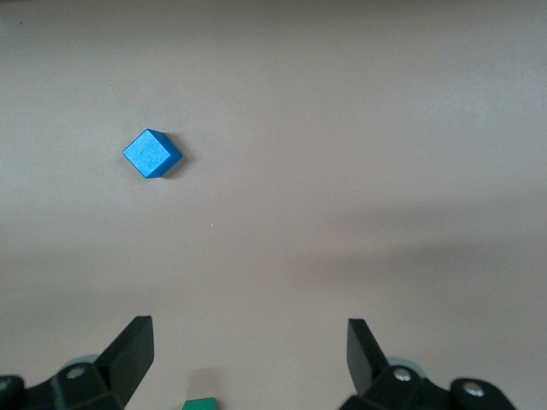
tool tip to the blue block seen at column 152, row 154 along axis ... 0.29 m.
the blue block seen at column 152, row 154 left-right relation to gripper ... Left.
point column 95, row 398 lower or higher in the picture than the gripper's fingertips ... Lower.
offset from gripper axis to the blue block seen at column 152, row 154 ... Left: 0.15 m, up: 0.10 m.
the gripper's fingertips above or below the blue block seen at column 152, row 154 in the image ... Below.
